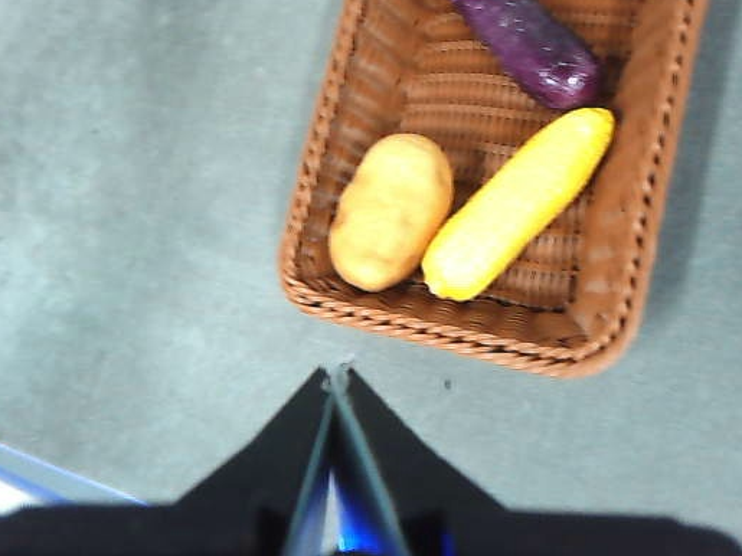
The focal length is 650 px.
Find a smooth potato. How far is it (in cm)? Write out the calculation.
Position in the image: (396, 200)
Endpoints: (349, 282), (430, 141)
Apparent size = sqrt((430 - 349)^2 + (282 - 141)^2) = 163 px
Real size: about 9.0 cm
Distance = focal length * real size / apparent size = 650 * 9.0 / 163 = 35.9 cm
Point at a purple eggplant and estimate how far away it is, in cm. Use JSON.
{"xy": [538, 49], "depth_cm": 35.6}
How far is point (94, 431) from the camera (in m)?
0.47
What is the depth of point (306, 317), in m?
0.43
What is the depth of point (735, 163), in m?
0.36
